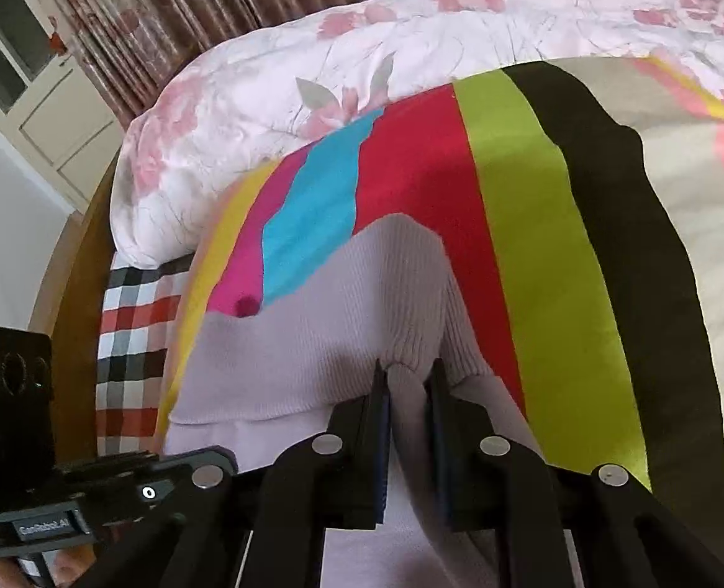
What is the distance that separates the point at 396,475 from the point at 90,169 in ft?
7.91

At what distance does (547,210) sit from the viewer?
158 mm

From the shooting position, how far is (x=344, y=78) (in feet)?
1.46

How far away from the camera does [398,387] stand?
112 millimetres

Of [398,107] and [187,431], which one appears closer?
[187,431]

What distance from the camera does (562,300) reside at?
0.463ft

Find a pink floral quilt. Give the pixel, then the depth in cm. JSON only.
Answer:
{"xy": [466, 35], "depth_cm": 38.8}

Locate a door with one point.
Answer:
[18,53]

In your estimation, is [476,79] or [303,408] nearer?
[303,408]

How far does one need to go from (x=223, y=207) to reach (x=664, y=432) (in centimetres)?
36.3

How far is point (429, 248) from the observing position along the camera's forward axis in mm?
143

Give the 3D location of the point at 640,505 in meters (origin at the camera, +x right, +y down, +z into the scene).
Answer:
(0.053, 0.043, 0.052)

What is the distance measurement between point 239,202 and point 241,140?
25.0cm

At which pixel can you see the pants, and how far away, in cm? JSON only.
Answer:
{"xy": [329, 314], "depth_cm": 15.3}

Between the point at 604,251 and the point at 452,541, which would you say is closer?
the point at 452,541

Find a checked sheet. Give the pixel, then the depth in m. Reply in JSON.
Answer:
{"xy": [130, 339], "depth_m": 0.500}

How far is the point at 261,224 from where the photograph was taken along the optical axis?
0.26 meters

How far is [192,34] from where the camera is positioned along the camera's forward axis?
129.1 cm

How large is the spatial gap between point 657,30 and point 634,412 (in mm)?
668

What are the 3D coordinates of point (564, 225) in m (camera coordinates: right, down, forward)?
(0.090, -0.030, 0.152)

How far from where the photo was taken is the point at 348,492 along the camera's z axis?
7.4cm

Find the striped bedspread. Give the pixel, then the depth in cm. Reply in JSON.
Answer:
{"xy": [683, 302], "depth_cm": 12.2}
